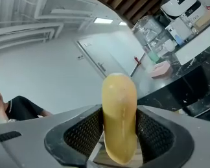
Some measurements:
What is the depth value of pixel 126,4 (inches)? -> 69.3 in
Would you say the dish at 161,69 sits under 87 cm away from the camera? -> yes
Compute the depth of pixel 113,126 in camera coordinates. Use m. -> 0.100 m
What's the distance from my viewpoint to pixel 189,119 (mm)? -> 66 mm
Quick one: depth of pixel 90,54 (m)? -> 2.646 m
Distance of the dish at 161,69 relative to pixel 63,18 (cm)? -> 241.5 cm
